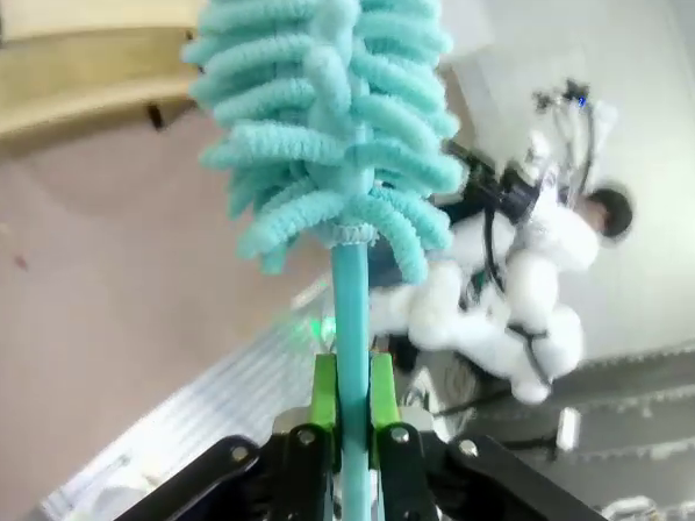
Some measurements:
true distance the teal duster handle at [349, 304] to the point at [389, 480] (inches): 2
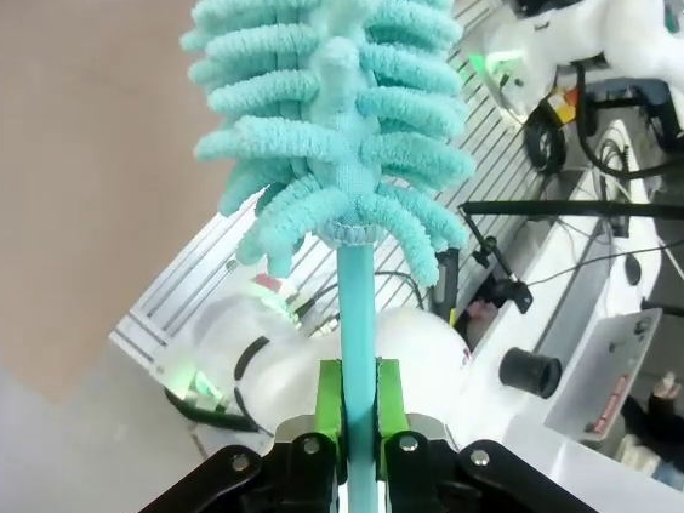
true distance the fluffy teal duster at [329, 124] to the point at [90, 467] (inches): 60
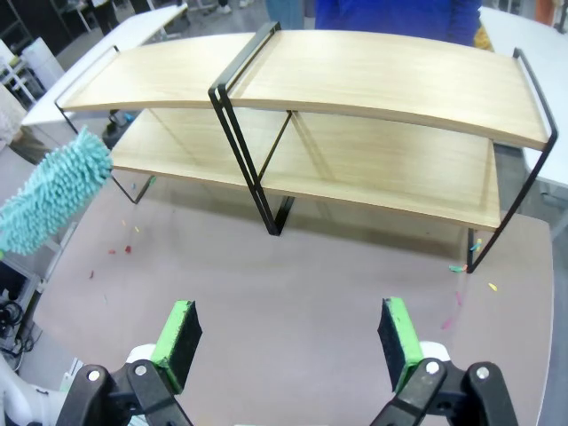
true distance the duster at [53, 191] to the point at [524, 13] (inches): 163
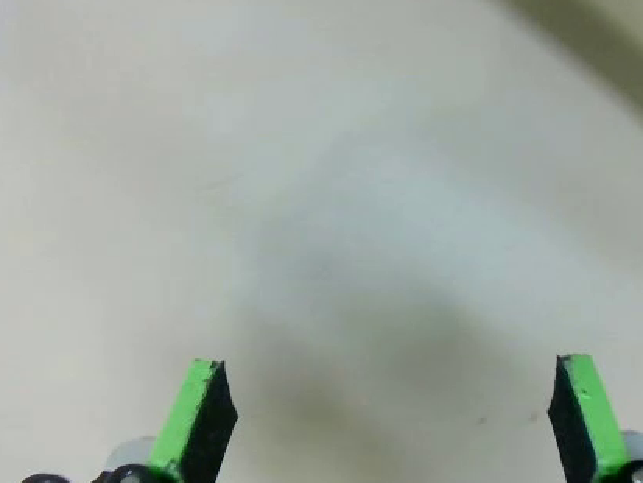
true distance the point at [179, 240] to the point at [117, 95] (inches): 3
